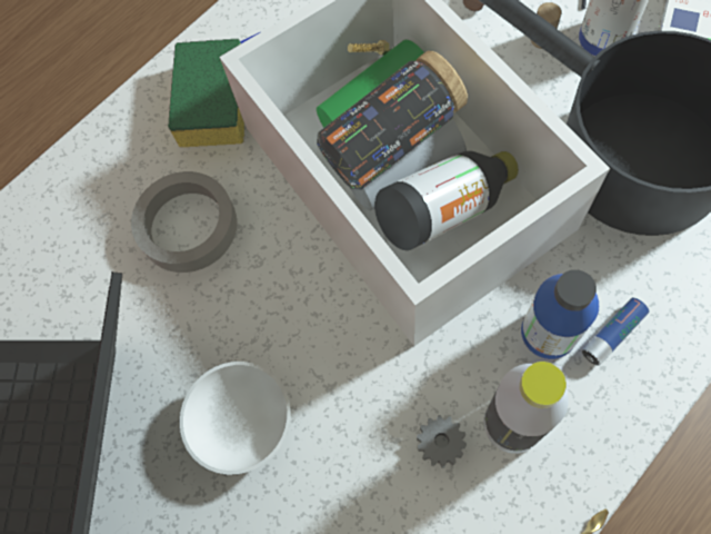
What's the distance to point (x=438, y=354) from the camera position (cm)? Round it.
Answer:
The depth is 67 cm.
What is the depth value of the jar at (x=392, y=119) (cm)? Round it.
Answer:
Roughly 62 cm from the viewpoint.
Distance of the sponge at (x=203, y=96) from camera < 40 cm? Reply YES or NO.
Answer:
NO.
